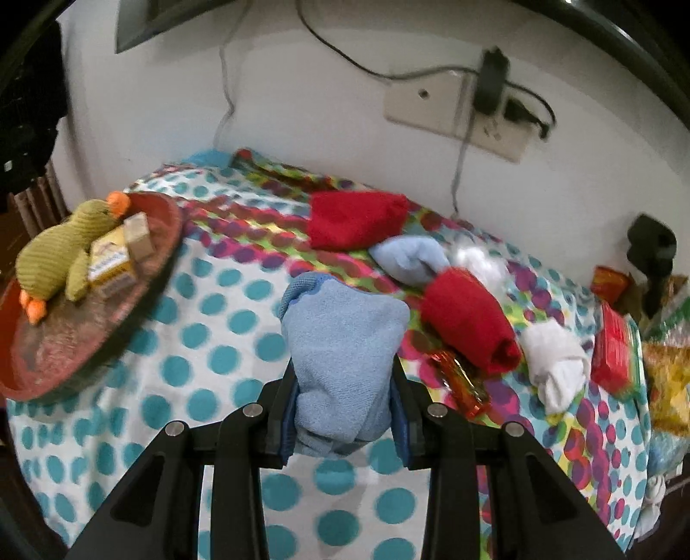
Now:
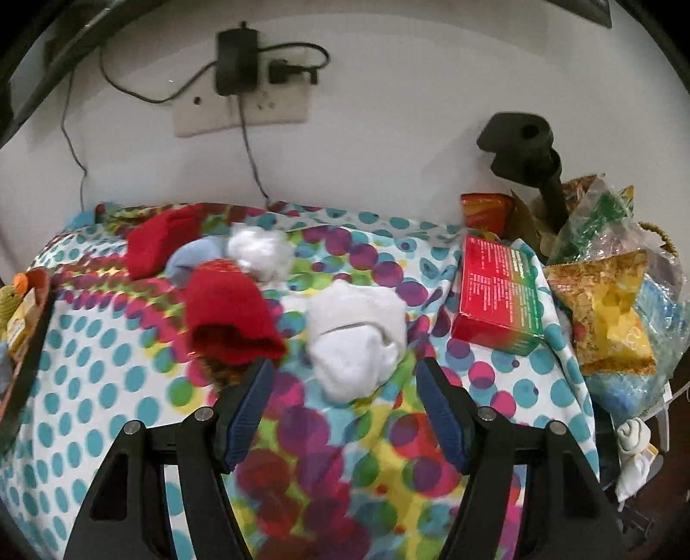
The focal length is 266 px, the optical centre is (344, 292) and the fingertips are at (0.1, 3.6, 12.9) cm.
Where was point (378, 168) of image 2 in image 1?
[554, 224]
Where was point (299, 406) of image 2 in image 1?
[517, 414]
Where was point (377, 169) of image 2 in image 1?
[552, 224]
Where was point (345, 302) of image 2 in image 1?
[566, 339]
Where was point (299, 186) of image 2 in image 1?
[488, 214]
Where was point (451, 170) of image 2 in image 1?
[598, 244]
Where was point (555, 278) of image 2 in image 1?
[647, 352]
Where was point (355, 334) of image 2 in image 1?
[574, 365]
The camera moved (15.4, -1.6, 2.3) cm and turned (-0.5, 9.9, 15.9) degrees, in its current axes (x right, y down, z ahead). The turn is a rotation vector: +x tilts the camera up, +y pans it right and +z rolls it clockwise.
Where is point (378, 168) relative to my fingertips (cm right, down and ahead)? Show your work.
Same point in image 1: (554, 224)
Lens distortion: too large to triangulate
Depth by eye ≈ 27.6 cm
Right of the camera ≈ 3.9 cm
Down from the camera ≈ -14.1 cm
From the fingertips = (right, down, depth) - fingertips = (3.9, -14.1, 27.6) - (0.1, 3.6, 12.9) = (3.8, -17.7, 14.7) cm
Between the fingers? no
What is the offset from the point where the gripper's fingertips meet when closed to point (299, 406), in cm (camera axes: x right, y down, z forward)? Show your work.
Same point in image 1: (517, 414)
Lens distortion: too large to triangulate
Depth by eye ≈ 15.7 cm
Right of the camera ≈ -2.8 cm
Down from the camera ≈ 7.3 cm
From the fingertips = (right, down, depth) - fingertips = (-2.8, 7.3, 15.7) - (0.1, 3.6, 12.9) = (-2.9, 3.7, 2.8) cm
Between the fingers? no
